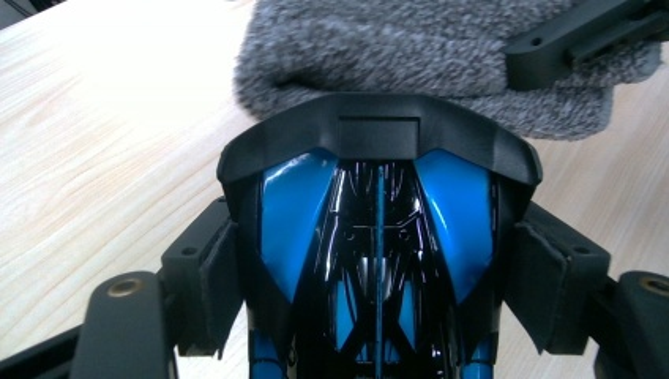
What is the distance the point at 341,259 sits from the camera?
0.070 m

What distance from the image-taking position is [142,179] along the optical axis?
0.223m

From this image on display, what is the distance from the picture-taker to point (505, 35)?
0.116 metres

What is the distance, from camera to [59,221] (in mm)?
207

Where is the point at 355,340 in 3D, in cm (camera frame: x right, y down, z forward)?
(0.4, 3.1, 7.1)

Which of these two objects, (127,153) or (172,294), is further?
(127,153)

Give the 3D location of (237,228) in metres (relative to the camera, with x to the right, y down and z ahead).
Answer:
(-0.021, 0.008, 0.074)

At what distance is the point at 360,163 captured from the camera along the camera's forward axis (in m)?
0.069

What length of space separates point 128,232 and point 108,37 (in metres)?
0.184

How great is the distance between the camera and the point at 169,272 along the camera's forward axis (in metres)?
0.062

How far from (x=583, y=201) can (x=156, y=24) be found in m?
0.358

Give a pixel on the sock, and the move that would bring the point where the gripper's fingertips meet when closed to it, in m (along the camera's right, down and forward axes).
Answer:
(411, 54), offset (0.017, -0.054, 0.004)

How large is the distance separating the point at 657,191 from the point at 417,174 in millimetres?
262

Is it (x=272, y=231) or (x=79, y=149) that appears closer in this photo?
(x=272, y=231)

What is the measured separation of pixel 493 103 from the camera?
0.394 ft

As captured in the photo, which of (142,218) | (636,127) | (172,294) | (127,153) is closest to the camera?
(172,294)

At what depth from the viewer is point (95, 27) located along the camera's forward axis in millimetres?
288

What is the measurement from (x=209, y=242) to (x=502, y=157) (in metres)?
0.060
